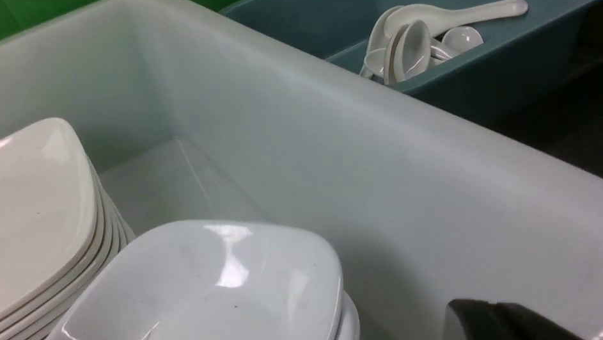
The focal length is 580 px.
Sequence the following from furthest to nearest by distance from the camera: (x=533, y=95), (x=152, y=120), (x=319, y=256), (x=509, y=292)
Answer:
(x=152, y=120), (x=533, y=95), (x=319, y=256), (x=509, y=292)

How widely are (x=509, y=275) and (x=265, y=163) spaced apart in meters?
0.22

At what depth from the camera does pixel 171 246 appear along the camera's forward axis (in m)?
0.28

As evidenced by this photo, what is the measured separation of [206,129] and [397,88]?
18.6cm

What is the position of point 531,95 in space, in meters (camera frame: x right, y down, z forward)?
(0.182, -0.059, 0.472)

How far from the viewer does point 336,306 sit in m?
0.23

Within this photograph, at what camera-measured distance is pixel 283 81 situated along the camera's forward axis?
0.32 metres

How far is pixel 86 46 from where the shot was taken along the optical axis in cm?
51.6

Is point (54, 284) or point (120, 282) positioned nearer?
point (120, 282)

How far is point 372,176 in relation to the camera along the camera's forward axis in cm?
26.9

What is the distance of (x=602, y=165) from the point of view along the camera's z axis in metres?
0.40

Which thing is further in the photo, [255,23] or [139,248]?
[255,23]

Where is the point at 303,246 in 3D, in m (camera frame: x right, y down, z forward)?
(0.001, 0.034, 0.258)

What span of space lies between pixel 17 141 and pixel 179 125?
0.492 ft

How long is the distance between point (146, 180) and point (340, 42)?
11.18 inches

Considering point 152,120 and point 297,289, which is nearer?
point 297,289

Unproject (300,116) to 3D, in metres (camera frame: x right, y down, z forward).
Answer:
(0.000, -0.029, 0.315)

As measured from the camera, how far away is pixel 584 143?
0.43 m

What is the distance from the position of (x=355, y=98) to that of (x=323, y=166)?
0.195ft

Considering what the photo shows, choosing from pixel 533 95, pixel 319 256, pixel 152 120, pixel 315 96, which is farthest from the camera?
pixel 152 120

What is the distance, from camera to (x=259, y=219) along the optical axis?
1.441ft

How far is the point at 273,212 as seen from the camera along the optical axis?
0.42 meters

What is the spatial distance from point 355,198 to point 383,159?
45mm
